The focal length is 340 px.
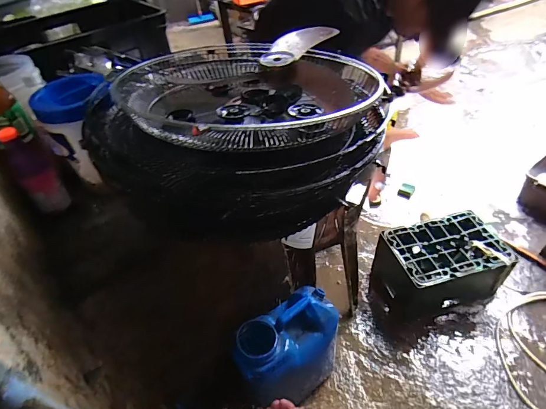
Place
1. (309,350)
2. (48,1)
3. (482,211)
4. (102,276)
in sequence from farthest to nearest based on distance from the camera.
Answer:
(482,211) > (48,1) > (309,350) > (102,276)

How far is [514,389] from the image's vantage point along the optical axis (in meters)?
1.158

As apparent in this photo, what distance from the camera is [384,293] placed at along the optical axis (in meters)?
1.444

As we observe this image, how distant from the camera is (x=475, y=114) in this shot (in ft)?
8.127

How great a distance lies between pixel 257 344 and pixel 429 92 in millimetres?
1220

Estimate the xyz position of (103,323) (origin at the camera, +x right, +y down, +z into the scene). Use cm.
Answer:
(-34.9, 24.4, 70.7)

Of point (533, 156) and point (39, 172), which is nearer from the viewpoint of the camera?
point (39, 172)

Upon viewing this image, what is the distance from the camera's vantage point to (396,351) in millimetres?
1299

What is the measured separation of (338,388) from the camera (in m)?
1.197

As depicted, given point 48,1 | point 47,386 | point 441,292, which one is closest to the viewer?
point 47,386

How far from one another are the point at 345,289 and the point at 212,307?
0.789 metres

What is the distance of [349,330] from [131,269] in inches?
38.11

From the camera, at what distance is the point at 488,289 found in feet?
4.549

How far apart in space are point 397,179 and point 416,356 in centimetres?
124.8

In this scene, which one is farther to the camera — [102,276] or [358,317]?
[358,317]

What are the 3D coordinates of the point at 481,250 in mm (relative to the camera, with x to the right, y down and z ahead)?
(783, 172, 1295)

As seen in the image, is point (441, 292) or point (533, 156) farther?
point (533, 156)

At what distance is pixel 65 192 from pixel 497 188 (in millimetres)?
2342

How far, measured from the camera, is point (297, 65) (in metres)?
0.644

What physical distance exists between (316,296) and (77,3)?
1.300 m

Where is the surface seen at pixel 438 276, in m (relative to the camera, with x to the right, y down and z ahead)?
(0.592, 0.257, 1.231)

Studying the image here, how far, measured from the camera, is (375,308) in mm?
1420

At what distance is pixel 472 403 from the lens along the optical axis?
1140 mm
